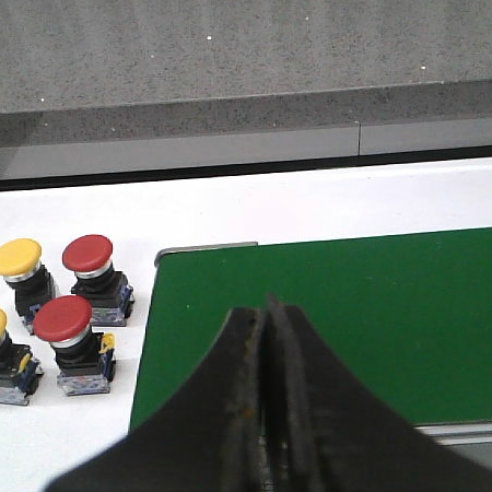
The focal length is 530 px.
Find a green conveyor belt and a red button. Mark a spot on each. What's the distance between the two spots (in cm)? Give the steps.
Green conveyor belt: at (464, 325), depth ≈ 33.6 cm
Red button: at (88, 253), depth ≈ 40.7 cm
Gap across the image ≈ 26.1 cm
Depth gap = 40.7 − 33.6 = 7.1 cm
Distance = √(gap across the image² + depth gap²) = √(26.1² + 7.1²) = 27.0 cm
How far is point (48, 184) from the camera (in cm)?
61.5
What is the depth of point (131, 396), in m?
0.395
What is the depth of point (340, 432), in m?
0.061
